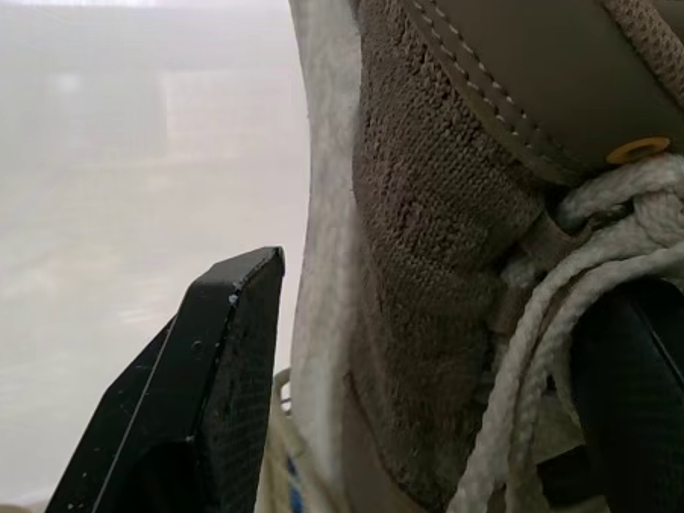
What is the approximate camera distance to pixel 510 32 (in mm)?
70

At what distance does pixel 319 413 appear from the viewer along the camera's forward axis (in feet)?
0.531

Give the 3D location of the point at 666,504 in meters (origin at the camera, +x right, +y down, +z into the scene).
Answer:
(0.037, 0.029, 0.068)

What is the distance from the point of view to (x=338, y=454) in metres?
0.152

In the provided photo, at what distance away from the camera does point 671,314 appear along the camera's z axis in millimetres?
73

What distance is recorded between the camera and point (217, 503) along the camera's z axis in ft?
0.232

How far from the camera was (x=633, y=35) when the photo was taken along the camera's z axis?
0.215ft

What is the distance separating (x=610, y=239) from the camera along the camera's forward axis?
7.8cm

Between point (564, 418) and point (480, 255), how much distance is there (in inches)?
1.28

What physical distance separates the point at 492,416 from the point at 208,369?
38 millimetres

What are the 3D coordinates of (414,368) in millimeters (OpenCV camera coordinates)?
(12, 19, 101)

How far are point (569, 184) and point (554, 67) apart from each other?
1.7 cm

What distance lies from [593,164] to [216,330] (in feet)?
0.175

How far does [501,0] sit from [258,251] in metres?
0.055

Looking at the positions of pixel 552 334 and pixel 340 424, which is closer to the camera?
pixel 552 334

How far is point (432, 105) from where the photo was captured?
0.264 feet

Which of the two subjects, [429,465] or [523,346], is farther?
[429,465]

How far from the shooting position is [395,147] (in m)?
0.088

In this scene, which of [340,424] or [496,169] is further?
[340,424]

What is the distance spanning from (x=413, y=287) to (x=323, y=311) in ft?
0.198

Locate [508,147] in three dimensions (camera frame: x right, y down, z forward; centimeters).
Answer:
(2.2, -1.4, 7.7)
